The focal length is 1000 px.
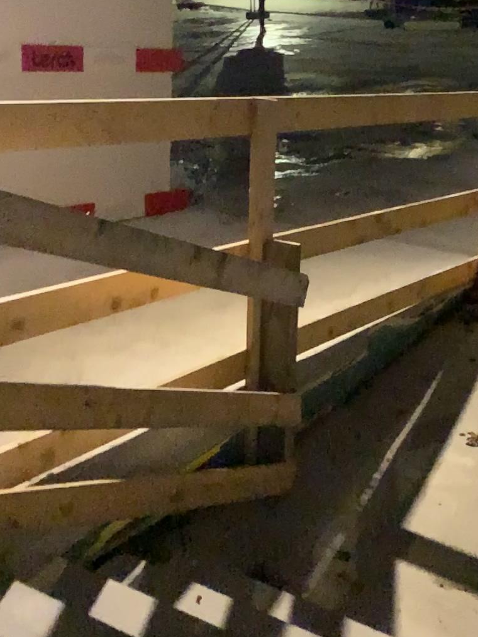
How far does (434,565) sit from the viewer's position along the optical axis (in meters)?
3.52

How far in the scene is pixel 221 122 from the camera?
11.1ft

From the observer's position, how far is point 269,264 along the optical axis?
144 inches

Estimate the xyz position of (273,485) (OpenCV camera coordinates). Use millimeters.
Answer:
(134, 641, 3821)

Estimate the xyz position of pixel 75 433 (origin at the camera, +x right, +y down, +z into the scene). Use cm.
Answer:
(-47, 34, 296)

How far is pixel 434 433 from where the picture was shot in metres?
4.37

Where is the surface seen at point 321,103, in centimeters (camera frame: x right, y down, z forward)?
(33, -87, 407)

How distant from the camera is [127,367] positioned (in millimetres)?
3967

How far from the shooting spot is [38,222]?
256 centimetres

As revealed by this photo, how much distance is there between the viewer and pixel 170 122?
317 cm

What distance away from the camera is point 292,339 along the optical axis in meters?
4.21

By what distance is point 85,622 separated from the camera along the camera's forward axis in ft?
7.72

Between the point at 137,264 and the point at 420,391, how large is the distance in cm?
220
